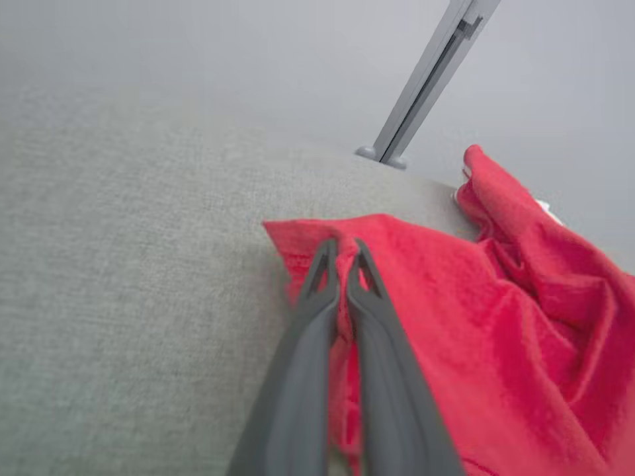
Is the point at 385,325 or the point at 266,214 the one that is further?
the point at 266,214

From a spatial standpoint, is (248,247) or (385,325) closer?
(385,325)

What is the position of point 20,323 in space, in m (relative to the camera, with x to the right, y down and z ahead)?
(-0.103, 0.030, 0.119)

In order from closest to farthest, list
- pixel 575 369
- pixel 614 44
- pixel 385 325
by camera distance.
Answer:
pixel 385 325
pixel 575 369
pixel 614 44

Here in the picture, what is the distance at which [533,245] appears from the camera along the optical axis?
0.198m

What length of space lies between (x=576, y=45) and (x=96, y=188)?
2.167 ft

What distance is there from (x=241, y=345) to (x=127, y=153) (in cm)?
13.8

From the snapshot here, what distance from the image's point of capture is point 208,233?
0.568ft

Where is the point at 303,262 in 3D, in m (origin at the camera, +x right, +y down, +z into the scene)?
(-0.006, 0.011, 0.148)

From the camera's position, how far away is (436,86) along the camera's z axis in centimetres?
52.5

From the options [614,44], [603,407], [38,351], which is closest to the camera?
[38,351]

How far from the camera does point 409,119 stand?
0.569 meters

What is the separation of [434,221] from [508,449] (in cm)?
17.0

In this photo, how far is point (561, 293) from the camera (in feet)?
0.573

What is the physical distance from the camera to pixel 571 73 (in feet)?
1.609

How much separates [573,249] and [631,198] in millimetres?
756

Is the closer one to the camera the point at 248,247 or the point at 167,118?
the point at 248,247

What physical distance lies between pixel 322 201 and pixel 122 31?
1.531 ft

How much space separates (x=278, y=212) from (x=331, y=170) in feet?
0.278

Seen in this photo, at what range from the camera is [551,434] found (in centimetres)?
12.2

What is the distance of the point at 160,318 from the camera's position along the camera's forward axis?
13.6 cm

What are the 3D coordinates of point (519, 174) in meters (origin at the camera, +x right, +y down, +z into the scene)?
(0.419, -0.131, 0.635)

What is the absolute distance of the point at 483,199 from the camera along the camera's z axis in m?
0.251
